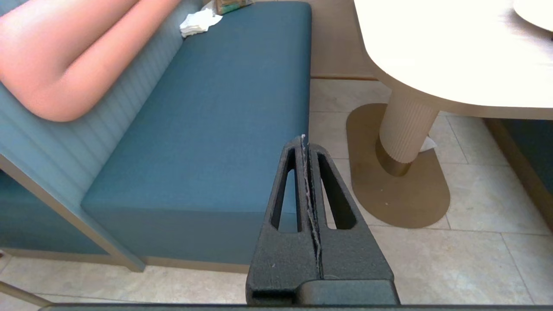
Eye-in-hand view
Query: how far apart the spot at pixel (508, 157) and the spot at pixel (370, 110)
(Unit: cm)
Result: 64.9 centimetres.
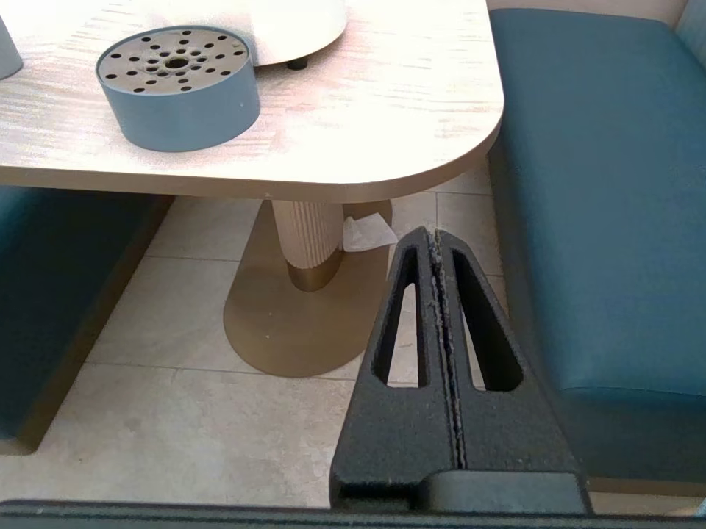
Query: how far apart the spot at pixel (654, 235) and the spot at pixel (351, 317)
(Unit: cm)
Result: 68.8 centimetres.
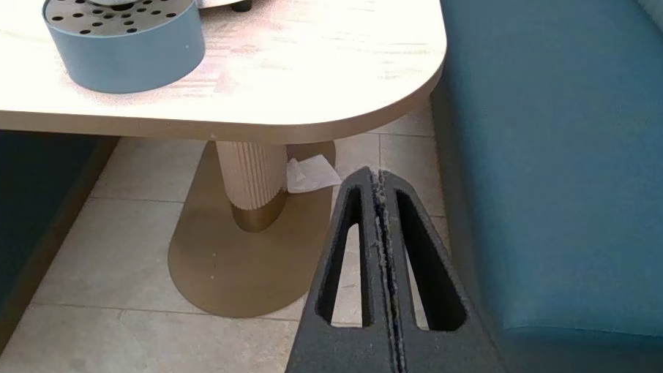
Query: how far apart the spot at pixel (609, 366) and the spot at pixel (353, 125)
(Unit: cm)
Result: 54.7 centimetres.
